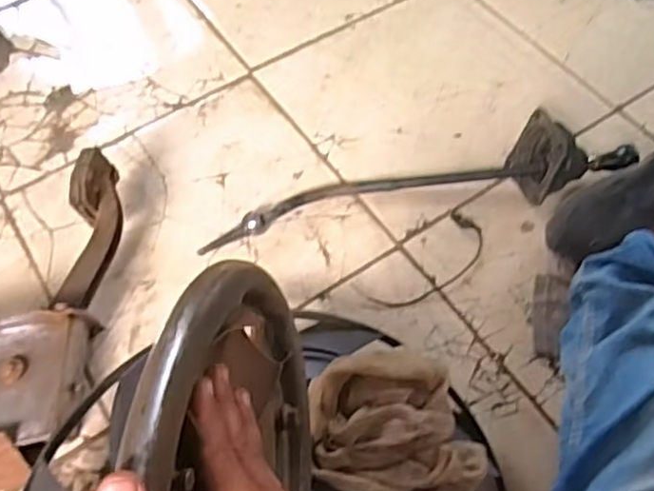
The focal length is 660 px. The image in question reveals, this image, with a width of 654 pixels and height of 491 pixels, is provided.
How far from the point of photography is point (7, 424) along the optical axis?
71.5 cm

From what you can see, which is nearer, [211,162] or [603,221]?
[603,221]

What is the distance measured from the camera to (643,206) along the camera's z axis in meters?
0.720

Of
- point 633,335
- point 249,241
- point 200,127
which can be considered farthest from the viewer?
point 200,127

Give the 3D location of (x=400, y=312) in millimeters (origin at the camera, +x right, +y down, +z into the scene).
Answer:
(91, 82, 808)

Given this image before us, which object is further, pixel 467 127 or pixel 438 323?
pixel 467 127

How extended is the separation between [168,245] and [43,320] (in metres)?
0.181

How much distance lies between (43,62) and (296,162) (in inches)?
18.05

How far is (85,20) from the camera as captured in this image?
1121mm

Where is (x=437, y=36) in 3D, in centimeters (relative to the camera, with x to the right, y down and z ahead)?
(17.4, -32.7, 102.6)

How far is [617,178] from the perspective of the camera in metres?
0.732

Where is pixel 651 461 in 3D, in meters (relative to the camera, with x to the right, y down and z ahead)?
(0.278, 0.185, 0.546)

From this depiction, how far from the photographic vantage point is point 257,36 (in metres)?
1.055

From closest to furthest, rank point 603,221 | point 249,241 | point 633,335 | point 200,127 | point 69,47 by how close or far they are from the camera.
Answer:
point 633,335 → point 603,221 → point 249,241 → point 200,127 → point 69,47

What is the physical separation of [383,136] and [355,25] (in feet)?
0.737

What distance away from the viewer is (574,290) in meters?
0.732

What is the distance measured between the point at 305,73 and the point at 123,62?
0.948 ft

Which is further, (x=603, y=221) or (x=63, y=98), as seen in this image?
(x=63, y=98)

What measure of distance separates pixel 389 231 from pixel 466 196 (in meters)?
0.116

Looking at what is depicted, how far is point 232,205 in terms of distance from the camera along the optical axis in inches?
35.80

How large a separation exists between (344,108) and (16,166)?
0.469 m

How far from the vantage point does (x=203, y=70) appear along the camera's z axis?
3.403 feet

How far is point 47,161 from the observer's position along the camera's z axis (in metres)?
0.981
